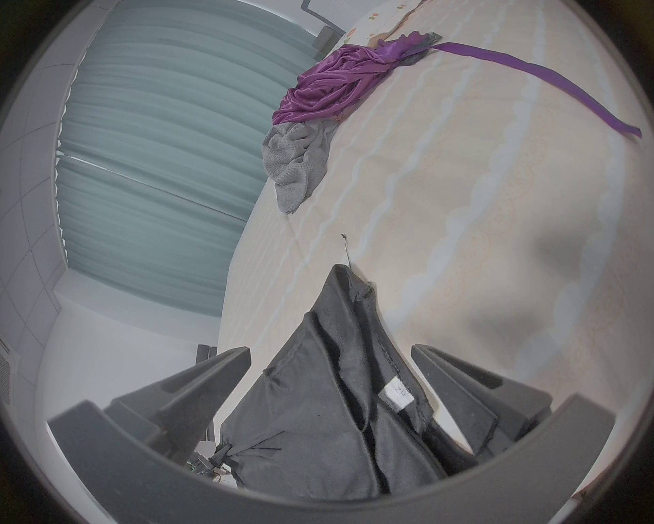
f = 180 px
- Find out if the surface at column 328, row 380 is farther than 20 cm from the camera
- no
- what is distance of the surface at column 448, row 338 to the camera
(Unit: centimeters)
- Close to 8.3 cm.
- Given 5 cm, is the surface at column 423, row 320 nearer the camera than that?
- no
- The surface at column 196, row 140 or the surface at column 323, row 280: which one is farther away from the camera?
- I think the surface at column 196, row 140.
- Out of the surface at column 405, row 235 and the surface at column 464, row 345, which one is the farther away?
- I'd go with the surface at column 405, row 235.
